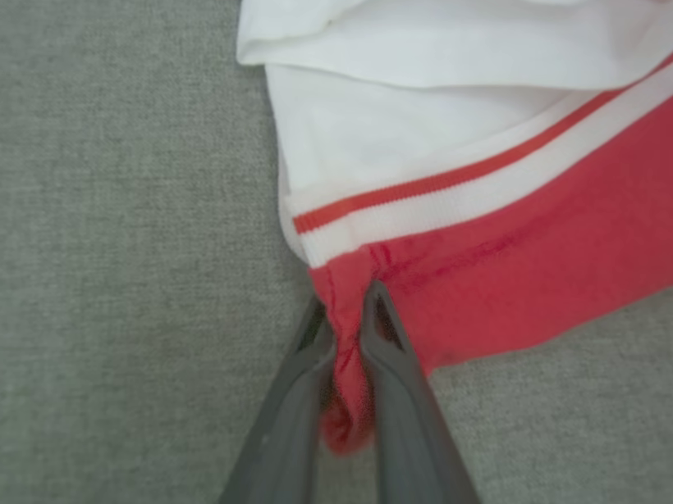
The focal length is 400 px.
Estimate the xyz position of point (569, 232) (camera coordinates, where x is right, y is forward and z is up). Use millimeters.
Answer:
(60, 102, 5)

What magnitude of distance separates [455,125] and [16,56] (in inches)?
4.68

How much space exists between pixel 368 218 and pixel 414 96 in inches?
1.51

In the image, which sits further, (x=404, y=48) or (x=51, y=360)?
(x=404, y=48)

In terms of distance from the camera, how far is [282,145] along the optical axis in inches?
3.89

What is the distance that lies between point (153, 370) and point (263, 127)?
65 mm

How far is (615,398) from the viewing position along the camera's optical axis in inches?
3.84

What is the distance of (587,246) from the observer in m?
0.101

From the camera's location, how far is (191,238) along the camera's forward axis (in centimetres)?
9.5

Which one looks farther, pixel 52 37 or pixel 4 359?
pixel 52 37

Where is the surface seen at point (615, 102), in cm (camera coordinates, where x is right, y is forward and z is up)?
(7.8, 10.8, 4.2)

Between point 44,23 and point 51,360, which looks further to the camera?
point 44,23

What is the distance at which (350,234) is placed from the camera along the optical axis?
0.092 meters

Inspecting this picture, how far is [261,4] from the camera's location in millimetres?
107

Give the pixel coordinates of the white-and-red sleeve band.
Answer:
(501,179)

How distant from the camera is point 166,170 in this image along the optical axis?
0.099m

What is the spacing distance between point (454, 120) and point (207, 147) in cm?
6.5

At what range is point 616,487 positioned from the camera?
0.093 metres
